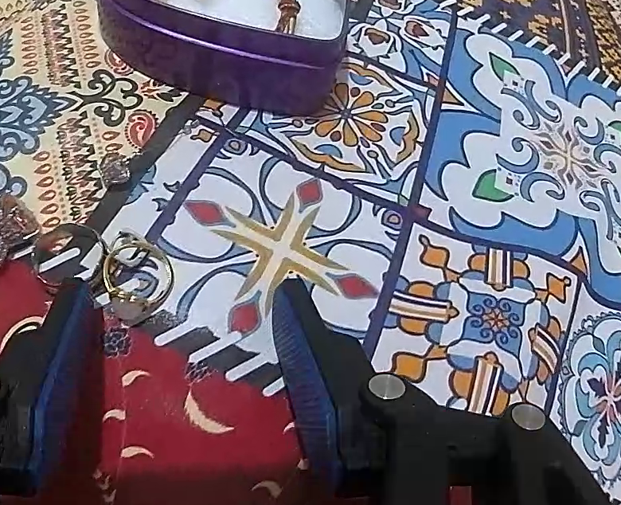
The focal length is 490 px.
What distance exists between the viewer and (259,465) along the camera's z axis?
101 mm

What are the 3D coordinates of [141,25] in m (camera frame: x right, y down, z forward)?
(-0.055, -0.076, 0.146)

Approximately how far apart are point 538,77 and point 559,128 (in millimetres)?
31

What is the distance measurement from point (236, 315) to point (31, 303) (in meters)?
0.055

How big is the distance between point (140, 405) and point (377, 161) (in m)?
0.111

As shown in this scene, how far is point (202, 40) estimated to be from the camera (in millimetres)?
147

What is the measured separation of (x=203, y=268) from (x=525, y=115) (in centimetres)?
15.8

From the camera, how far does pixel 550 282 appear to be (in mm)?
149

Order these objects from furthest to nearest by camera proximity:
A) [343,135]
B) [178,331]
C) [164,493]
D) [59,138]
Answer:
[343,135], [59,138], [178,331], [164,493]

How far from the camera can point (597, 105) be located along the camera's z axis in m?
0.216

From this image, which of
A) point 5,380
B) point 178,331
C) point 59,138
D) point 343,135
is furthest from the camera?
point 343,135

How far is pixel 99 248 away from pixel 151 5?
0.082 meters

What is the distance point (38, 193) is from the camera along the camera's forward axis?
0.133 meters

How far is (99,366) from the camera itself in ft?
0.368

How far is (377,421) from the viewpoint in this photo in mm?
79

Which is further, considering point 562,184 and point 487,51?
point 487,51

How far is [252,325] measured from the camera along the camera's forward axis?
0.126 metres

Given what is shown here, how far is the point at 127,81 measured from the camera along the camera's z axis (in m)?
0.162

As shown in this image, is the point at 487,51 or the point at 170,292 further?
the point at 487,51

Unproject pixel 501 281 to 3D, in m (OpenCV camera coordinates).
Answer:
(0.060, 0.011, 0.145)

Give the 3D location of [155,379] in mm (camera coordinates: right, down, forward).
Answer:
(-36, 31, 112)

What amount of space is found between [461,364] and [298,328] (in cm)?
4.9

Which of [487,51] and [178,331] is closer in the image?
[178,331]
